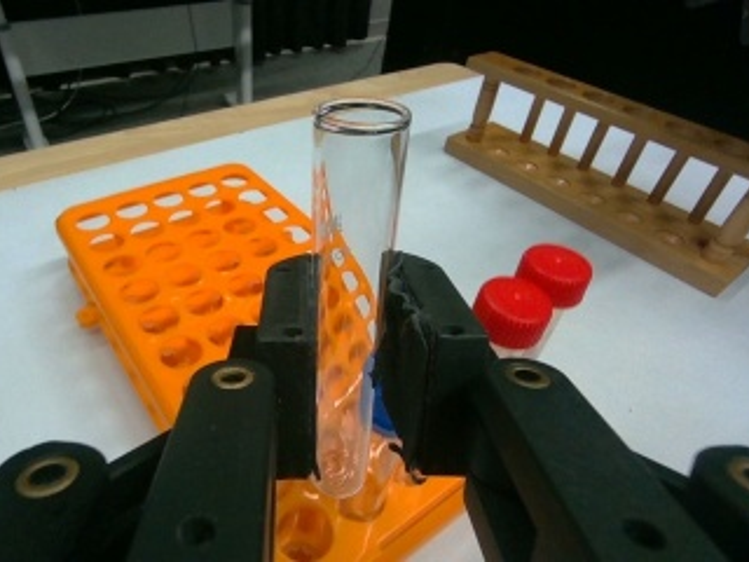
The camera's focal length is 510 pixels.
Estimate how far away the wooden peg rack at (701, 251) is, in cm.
34.9
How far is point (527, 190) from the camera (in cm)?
41.7
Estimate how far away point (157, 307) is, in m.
0.234
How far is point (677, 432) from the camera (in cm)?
25.6
